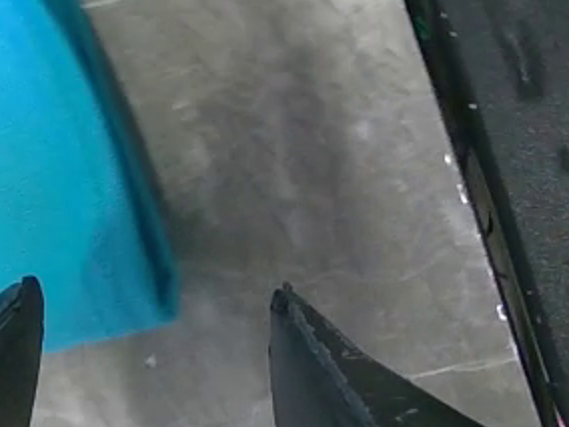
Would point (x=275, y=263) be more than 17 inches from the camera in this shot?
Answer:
no
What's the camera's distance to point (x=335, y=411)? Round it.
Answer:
About 4 inches from the camera.
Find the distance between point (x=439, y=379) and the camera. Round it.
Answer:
7 inches, roughly.
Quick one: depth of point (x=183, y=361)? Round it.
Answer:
I'd estimate 7 inches.
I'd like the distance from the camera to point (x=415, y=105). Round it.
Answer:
Roughly 7 inches.
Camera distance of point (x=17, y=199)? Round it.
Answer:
Around 7 inches.
